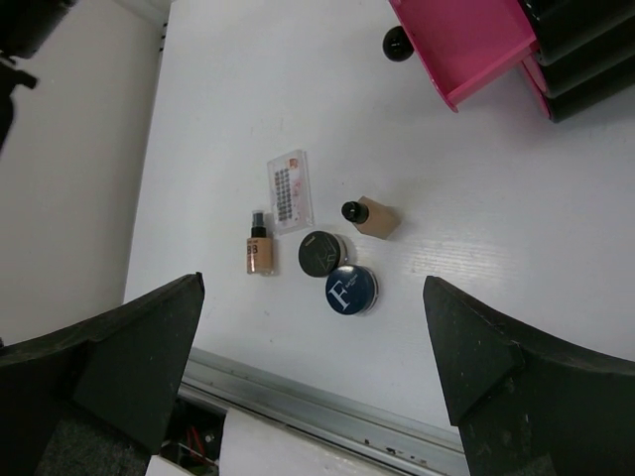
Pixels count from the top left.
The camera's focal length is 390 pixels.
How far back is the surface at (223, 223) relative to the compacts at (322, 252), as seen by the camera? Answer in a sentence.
The surface at (223, 223) sits 15.1 centimetres further back.
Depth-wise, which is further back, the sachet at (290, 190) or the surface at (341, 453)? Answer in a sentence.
The sachet at (290, 190) is deeper.
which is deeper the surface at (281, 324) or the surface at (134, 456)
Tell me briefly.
The surface at (281, 324).
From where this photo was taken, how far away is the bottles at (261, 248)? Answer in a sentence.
The bottles at (261, 248) sit about 56.5 centimetres away.
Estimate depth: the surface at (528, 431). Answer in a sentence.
That's 7.2 centimetres.
